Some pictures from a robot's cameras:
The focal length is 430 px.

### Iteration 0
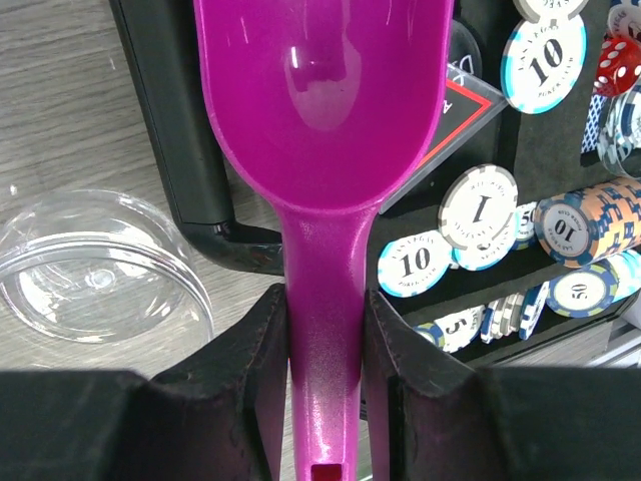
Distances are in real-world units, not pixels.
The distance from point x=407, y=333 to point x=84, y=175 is 14.8 cm.
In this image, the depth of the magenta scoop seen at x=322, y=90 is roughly 11.7 cm.

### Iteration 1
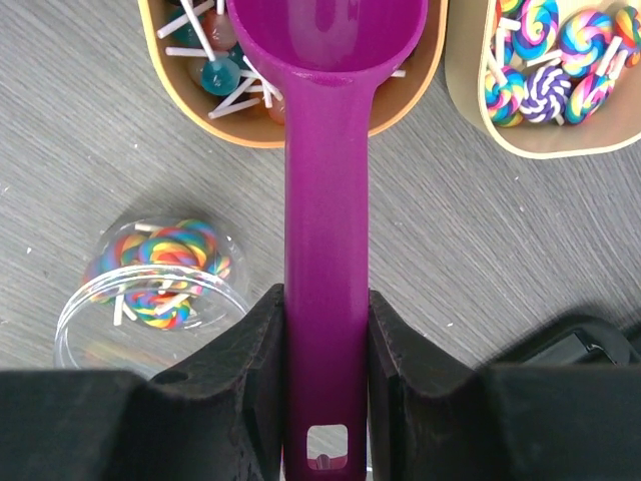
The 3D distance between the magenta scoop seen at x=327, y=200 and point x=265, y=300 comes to 3.7 cm.
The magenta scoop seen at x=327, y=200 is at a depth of 11.2 cm.

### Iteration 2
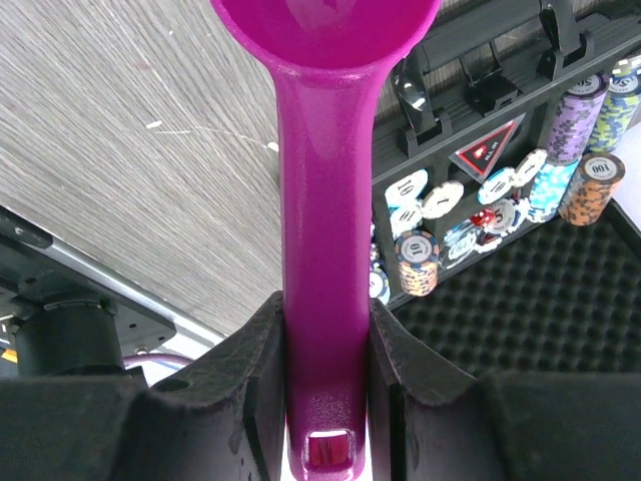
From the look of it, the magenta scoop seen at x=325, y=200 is 10.3 cm from the camera.

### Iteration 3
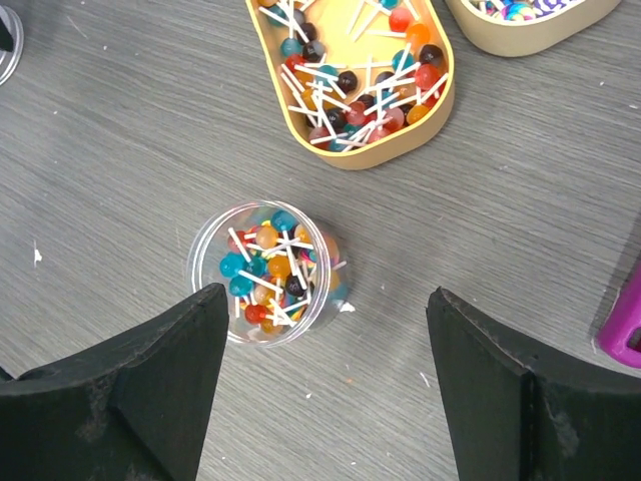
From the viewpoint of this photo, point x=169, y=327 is 10.5 cm away.
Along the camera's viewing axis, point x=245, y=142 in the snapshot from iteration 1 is 16.7 cm out.
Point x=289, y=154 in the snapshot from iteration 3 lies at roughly 30.9 cm from the camera.
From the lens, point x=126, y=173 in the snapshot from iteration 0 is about 18.4 cm away.
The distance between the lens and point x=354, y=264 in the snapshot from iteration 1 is 11.2 cm.
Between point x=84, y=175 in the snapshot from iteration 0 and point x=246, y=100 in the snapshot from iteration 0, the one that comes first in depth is point x=246, y=100 in the snapshot from iteration 0.
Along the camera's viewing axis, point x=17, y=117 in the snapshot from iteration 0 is 16.2 cm out.
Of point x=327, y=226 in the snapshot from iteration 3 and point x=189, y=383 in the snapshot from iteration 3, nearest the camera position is point x=189, y=383 in the snapshot from iteration 3.
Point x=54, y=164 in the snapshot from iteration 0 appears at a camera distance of 17.3 cm.
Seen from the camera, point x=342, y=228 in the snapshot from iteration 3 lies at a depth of 29.0 cm.
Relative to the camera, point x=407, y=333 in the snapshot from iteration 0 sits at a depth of 9.9 cm.
